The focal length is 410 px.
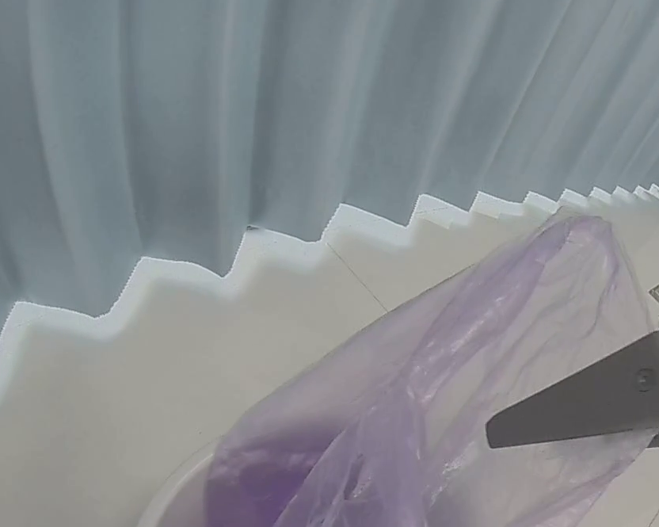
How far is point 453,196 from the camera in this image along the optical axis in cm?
95.9

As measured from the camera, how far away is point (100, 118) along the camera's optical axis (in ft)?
1.667

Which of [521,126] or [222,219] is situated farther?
[521,126]

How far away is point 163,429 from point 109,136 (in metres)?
0.379

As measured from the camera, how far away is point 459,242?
905 mm

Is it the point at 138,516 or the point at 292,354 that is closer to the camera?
the point at 138,516

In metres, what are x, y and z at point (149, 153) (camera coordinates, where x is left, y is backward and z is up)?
(0.250, -0.582, 0.158)

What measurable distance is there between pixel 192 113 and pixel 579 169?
108.2cm

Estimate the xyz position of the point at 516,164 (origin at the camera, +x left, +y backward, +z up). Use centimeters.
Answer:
(-44.9, -97.8, 26.7)

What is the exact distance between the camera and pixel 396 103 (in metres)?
0.727

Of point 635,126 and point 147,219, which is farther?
point 635,126

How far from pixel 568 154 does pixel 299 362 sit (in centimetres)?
93.8

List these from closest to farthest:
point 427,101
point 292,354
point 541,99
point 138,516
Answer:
point 138,516, point 292,354, point 427,101, point 541,99

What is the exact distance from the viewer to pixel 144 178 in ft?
1.994

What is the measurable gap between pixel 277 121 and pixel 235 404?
1.364ft

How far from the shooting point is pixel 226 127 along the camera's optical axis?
53.5 centimetres

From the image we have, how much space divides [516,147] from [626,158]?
633 millimetres

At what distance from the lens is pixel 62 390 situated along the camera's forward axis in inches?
20.60

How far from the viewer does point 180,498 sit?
0.226 metres

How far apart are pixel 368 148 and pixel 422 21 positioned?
243mm

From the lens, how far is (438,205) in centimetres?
101.3

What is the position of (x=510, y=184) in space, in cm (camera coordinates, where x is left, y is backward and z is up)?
(-45.5, -102.1, 22.4)

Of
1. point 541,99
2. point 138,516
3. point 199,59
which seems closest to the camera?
point 138,516
